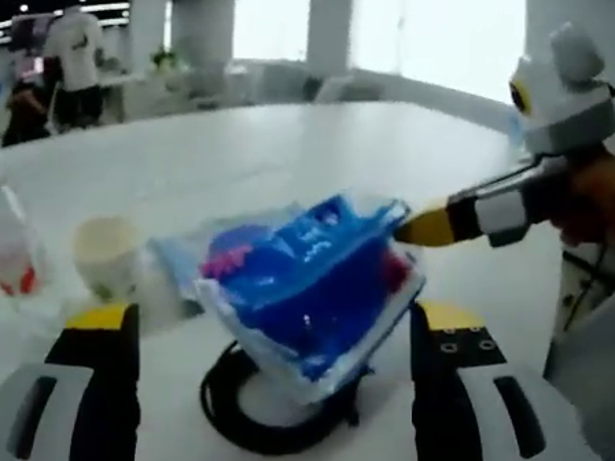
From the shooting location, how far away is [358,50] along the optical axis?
2505mm

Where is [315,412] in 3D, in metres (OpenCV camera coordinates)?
(0.010, 0.141, 0.193)

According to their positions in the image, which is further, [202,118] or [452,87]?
[452,87]

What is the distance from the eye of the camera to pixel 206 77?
8.547 feet

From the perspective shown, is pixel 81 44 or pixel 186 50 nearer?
pixel 81 44

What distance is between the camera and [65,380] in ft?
0.510

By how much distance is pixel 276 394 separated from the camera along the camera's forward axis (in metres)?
0.204

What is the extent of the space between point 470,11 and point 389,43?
0.887m

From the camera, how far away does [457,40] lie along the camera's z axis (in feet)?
5.793

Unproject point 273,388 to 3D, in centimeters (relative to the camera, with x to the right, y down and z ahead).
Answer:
(-2.3, 12.8, 20.8)

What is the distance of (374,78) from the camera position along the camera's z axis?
8.187 ft

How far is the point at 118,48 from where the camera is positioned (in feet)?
12.998

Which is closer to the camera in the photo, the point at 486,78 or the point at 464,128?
the point at 464,128

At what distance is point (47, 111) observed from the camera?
1.382 metres

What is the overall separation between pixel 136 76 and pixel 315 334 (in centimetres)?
338.6

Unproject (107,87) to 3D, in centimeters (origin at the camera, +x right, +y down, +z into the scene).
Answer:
(-198.9, -138.0, 214.3)

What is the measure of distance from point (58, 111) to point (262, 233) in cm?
256.1

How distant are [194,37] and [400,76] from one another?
14.796ft

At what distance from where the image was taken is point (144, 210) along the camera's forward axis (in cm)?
39.2

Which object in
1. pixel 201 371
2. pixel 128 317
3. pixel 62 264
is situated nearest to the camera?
pixel 128 317

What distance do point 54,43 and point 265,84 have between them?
1.996 meters

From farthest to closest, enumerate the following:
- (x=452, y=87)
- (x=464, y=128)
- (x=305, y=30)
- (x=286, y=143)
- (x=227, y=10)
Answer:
(x=227, y=10), (x=305, y=30), (x=452, y=87), (x=464, y=128), (x=286, y=143)

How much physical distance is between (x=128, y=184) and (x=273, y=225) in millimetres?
294
